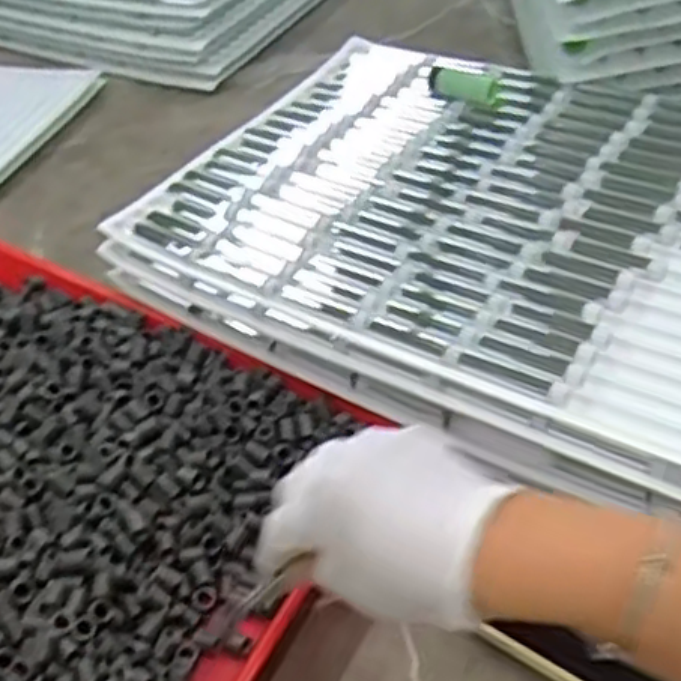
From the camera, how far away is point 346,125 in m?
0.721

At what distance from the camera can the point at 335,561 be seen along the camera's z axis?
40.0 cm

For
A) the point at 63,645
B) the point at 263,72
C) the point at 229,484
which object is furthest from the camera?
the point at 263,72

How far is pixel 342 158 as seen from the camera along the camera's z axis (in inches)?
26.91

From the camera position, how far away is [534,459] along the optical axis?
0.512 meters

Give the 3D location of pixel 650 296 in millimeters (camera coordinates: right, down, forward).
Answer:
(185, -26, 542)

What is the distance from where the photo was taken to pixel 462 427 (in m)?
0.536

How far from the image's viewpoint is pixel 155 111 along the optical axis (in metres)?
0.998

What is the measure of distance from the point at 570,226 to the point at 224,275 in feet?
0.746

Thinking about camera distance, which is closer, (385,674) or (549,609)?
(549,609)

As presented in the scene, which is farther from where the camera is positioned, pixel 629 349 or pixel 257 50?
pixel 257 50

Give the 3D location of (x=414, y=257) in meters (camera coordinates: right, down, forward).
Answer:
(0.048, -0.053, 0.594)

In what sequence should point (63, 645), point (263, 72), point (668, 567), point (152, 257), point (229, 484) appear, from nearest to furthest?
point (668, 567) < point (63, 645) < point (229, 484) < point (152, 257) < point (263, 72)

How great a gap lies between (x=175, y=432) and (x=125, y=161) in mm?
448

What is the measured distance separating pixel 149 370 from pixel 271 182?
0.168 m

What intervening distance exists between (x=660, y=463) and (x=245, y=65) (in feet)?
2.314

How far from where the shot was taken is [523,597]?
14.45 inches

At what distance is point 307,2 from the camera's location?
3.552ft

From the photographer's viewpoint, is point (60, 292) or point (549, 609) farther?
point (60, 292)

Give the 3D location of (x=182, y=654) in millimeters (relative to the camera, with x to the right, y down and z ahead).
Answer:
(-85, 170, 507)

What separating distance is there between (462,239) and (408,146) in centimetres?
12.2

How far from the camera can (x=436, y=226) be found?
0.612 metres

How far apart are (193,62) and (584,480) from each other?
0.682 m
